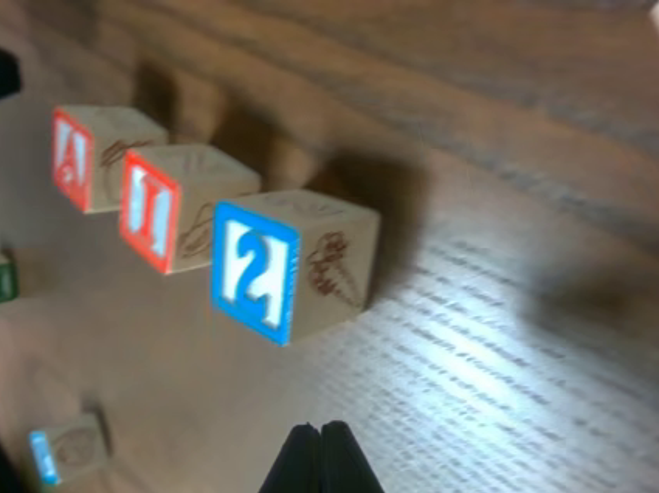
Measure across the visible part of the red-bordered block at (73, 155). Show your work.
Actual size: about 2.9 cm
Edge pixels: (73, 120), (73, 202)
Size in pixels = 202 - 120 = 82 px
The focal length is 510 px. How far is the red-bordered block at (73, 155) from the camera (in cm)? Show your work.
Depth = focal length * actual size / size in pixels = 510 * 2.9 / 82 = 18.0 cm
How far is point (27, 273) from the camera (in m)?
0.333
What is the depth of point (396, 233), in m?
0.128
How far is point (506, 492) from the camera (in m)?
0.121
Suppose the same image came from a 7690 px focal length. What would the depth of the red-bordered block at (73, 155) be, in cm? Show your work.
Depth = focal length * actual size / size in pixels = 7690 * 2.9 / 82 = 272.0 cm
